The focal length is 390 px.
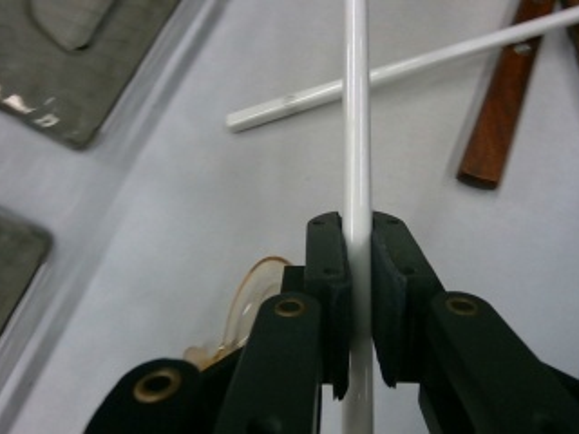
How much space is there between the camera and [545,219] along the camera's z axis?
0.15 m

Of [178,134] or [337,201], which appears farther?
[178,134]

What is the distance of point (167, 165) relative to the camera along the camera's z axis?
18.8cm

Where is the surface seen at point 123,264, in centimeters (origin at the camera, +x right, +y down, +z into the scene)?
(-7.3, 2.1, 18.0)

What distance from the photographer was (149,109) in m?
0.20

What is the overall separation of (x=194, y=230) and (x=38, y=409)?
98 mm

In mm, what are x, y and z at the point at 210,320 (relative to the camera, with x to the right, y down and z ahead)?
(-32, 43, 165)

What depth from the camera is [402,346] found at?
0.07 m

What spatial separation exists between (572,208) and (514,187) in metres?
0.02

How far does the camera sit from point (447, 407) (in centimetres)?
6.1

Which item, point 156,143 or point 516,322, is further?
point 156,143

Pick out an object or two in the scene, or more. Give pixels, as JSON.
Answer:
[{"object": "chopstick", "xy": [355, 127]}]

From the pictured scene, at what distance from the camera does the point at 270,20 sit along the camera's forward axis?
0.20 meters

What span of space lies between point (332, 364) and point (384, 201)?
99mm

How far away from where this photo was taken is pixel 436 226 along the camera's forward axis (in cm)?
15.4

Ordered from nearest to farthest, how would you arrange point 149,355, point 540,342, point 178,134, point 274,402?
point 274,402 → point 540,342 → point 149,355 → point 178,134

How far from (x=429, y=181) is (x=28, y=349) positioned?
0.618 feet

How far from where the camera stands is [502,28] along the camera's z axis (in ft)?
0.55
